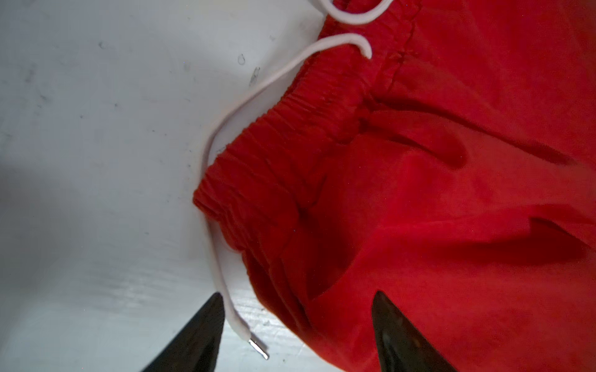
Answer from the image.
The actual distance between the white drawstring located at 215,127 and pixel 368,22 is close to 11.6 cm.
Measured point to point, pixel 243,55 and pixel 311,120 are 5.1 cm apart.
The white drawstring located at 215,127 lies at roughly 11.5 cm from the camera.
From where the picture was taken, pixel 177,268 is about 11.1 cm away.
From the look of it, pixel 243,55 is 11.9 cm from the camera.
Pixel 368,22 lies at roughly 13.5 cm from the camera.
In this image, the depth of pixel 506,164 is roughly 15.1 cm.
